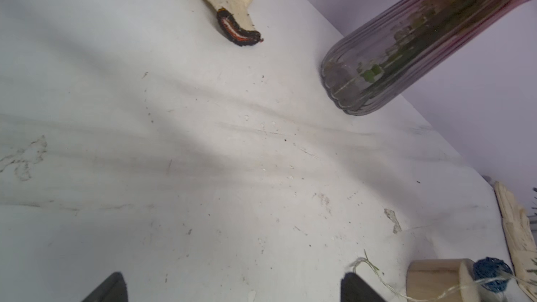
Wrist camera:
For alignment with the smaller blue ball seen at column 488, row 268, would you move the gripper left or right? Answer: right
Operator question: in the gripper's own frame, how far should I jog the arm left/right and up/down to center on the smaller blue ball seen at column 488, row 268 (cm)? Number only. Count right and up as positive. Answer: [25.1, -12.1]
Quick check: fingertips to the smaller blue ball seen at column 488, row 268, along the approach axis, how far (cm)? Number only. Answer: 10.2
